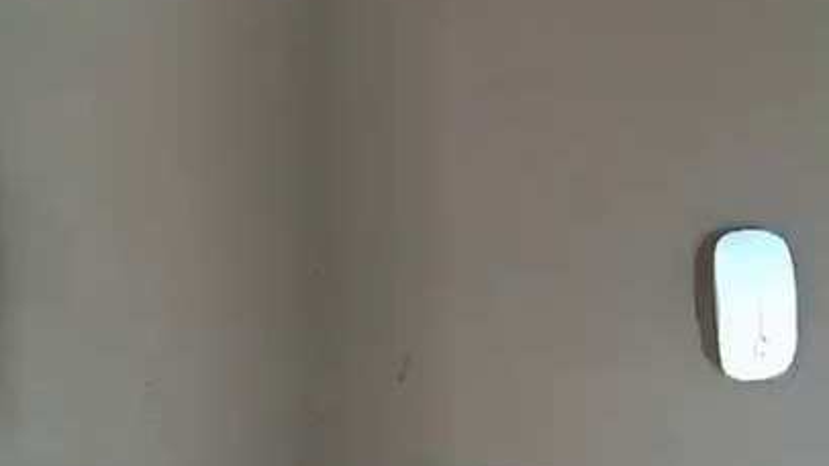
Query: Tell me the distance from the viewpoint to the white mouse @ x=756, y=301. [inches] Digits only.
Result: 23.0
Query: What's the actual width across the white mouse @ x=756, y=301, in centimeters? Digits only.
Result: 6.1
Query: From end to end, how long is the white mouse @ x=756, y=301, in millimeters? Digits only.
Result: 113
